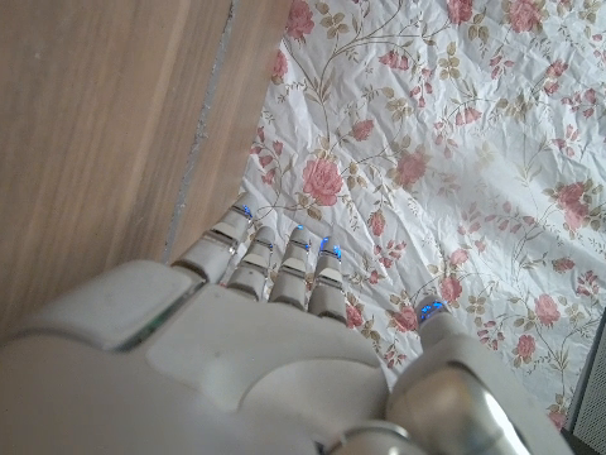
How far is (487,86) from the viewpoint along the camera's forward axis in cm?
52.9

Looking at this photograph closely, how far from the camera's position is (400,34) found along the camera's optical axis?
1.679 feet

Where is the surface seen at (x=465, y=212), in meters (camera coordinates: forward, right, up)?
(0.551, 0.329, 0.027)

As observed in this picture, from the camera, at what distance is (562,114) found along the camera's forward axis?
52.9cm

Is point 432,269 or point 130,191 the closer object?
point 130,191

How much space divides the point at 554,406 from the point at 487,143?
55.8 centimetres

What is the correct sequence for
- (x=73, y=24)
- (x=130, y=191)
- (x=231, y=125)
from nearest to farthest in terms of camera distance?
(x=73, y=24)
(x=130, y=191)
(x=231, y=125)

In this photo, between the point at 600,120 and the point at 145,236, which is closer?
the point at 145,236

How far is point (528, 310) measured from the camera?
22.07 inches

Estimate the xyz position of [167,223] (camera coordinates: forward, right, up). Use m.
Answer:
(0.247, -0.114, 0.003)

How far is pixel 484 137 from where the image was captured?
1.767 feet

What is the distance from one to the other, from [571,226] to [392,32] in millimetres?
520

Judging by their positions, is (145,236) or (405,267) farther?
(405,267)

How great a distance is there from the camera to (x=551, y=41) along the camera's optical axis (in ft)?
1.679

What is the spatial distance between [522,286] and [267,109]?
610 millimetres

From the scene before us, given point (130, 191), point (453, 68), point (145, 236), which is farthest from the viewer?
point (453, 68)

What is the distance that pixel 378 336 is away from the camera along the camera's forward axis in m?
0.548

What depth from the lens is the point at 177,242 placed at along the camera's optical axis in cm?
28.6

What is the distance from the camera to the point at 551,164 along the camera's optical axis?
1.788ft

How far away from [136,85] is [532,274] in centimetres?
72.3

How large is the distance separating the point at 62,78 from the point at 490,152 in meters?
0.635

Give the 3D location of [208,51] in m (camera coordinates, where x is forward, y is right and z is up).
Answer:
(0.235, -0.074, 0.129)

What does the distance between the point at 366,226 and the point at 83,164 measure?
45.9cm
